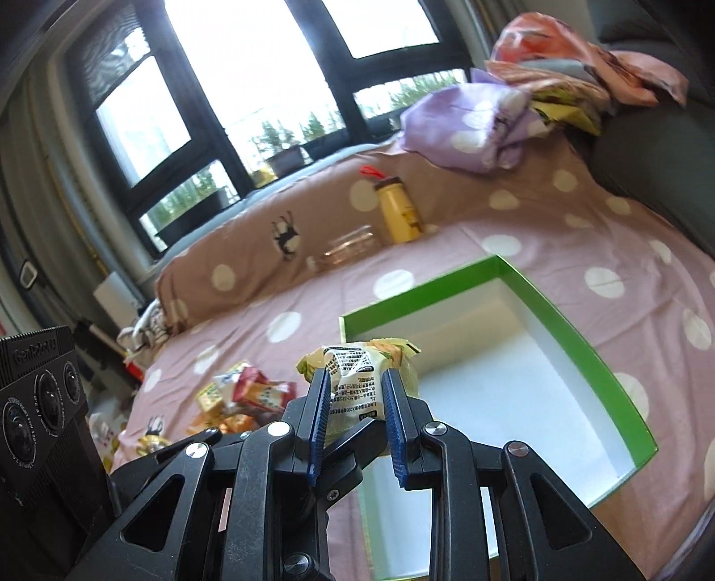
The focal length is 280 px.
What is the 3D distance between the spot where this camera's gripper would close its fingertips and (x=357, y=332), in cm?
20.0

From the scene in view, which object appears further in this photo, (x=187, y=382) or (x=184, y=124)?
(x=184, y=124)

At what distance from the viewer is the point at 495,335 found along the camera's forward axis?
293 mm

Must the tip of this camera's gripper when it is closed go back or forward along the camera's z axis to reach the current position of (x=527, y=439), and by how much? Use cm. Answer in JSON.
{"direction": "forward", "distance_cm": 6.2}

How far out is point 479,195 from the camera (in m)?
0.53

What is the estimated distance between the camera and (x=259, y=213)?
0.61 m

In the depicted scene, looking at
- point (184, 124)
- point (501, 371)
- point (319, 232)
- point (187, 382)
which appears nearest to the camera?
point (501, 371)

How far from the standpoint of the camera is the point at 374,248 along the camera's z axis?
56.8cm

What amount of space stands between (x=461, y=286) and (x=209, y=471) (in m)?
0.31

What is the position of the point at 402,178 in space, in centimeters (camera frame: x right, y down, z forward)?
(10.2, -27.3, 54.2)

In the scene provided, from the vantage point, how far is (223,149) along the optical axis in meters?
1.00

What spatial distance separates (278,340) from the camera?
1.505ft

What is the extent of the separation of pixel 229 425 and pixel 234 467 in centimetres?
26.7

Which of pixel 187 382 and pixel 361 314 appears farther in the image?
pixel 187 382

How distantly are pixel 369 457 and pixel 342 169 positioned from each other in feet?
2.00

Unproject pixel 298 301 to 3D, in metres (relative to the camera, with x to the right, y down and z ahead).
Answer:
(-0.111, -0.010, 0.532)

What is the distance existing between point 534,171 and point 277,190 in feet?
2.08

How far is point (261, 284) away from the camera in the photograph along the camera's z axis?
2.146 ft

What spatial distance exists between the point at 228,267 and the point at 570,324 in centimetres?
69.3

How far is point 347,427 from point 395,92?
1390 mm

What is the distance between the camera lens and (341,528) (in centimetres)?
19.3

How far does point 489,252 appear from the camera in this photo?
1.345ft

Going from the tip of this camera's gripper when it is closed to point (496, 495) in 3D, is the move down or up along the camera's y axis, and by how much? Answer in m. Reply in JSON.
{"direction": "down", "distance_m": 0.023}

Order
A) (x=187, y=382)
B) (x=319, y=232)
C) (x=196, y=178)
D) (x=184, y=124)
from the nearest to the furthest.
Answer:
(x=187, y=382) → (x=319, y=232) → (x=184, y=124) → (x=196, y=178)

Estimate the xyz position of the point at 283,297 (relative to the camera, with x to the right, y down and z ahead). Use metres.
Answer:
(-0.149, -0.018, 0.565)

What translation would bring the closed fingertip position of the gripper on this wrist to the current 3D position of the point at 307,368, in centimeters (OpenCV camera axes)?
(-2.7, -0.3, 1.4)

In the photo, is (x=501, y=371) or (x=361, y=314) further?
(x=361, y=314)
